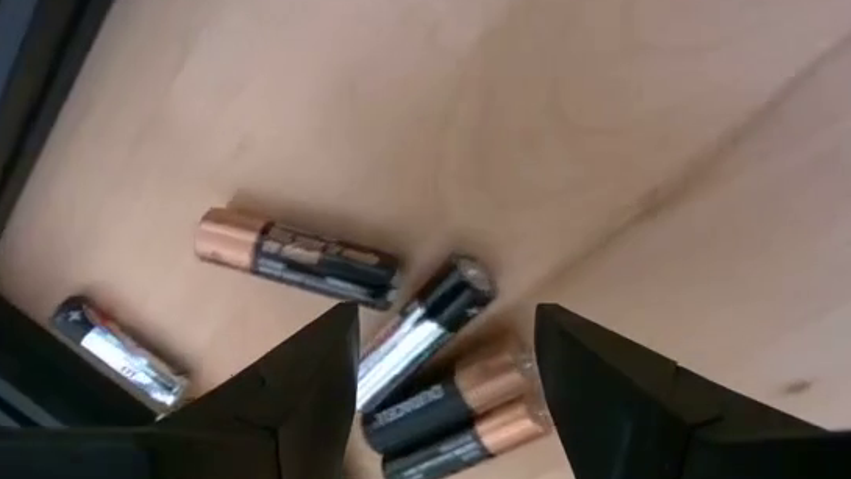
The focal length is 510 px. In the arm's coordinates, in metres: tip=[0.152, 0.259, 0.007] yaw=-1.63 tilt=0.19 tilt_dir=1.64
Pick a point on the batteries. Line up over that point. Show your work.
Batteries: pixel (430, 404)
Where the gripper would land: (462, 309)
Error right in the image ≈ -0.007 m
Error up in the image ≈ -0.026 m
Image right, in the arm's axes = (cos(yaw), sin(yaw)) = (cos(-1.63), sin(-1.63)) = (-0.059, -0.998)
Image up, in the arm's axes = (-sin(yaw), cos(yaw)) = (0.998, -0.059)
Move = error right * image right + error up * image up = -0.007 * (-0.059, -0.998) + (-0.026) * (0.998, -0.059) = (-0.026, 0.009) m
Goal = tip + move = (0.152, 0.259) + (-0.026, 0.009) = (0.126, 0.268) m
Length of the move = sqrt((-0.026)^2 + 0.009^2) = 0.028 m
Lined up already (within 0.02 m)? 0.028 >= 0.02, so no
